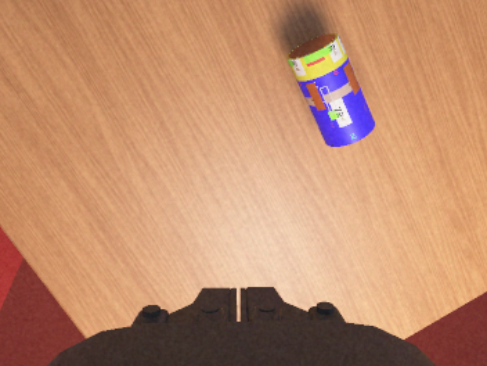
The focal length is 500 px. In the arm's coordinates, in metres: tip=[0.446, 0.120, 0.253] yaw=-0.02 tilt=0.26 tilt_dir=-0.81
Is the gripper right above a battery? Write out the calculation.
Battery: pixel (331, 90)
Where the gripper would land: (186, 151)
Error right in the picture ≈ 0.082 m
Error up in the picture ≈ 0.042 m
Picture right, in the arm's axes = (cos(yaw), sin(yaw)) = (cos(-0.02), sin(-0.02)) = (1.000, -0.020)
Picture up, in the arm's axes = (-sin(yaw), cos(yaw)) = (0.020, 1.000)
Move = error right · picture right + error up · picture up = 0.082 · (1.000, -0.020) + 0.042 · (0.020, 1.000) = (0.083, 0.040) m
Goal = tip + move = (0.446, 0.120) + (0.083, 0.040) = (0.529, 0.160) m
Distance to move = √(0.083² + 0.040²) = 0.092 m
Lined up (within 0.02 m)? 0.092 ≥ 0.02, so no
